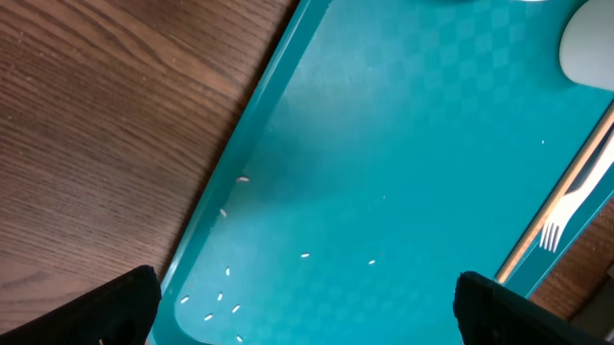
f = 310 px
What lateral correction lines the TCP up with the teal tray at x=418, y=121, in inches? Something like 3.0 in right.
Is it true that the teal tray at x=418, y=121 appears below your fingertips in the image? No.
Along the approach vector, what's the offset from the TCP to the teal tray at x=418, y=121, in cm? It's 13.4 cm.
